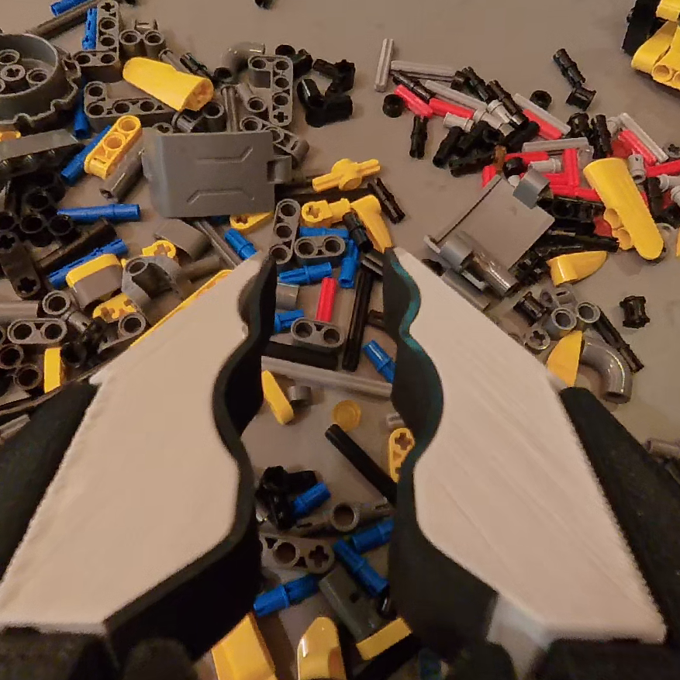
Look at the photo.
<question>Which would the camera see as farther away: pixel x=549, y=276 or pixel x=419, y=474?</question>
<answer>Looks like pixel x=549, y=276.</answer>
<question>How far off is pixel x=287, y=609 from whoever took this picture?</question>
<answer>I'd say 6.1 inches.</answer>
<question>Tell me the distance from the viewpoint to pixel x=127, y=257.</question>
<answer>Pixel x=127, y=257 sits about 7.3 inches away.</answer>
<question>Estimate the distance that separates pixel x=127, y=257 and pixel x=287, y=609.</question>
<answer>They're about 4.3 inches apart.</answer>
<question>Where along the depth axis is pixel x=535, y=519, counting from the camera?</question>
<answer>Its depth is about 3.0 inches.</answer>
<question>What is the distance between the camera and pixel x=452, y=269?</question>
<answer>Looks like 7.3 inches.</answer>
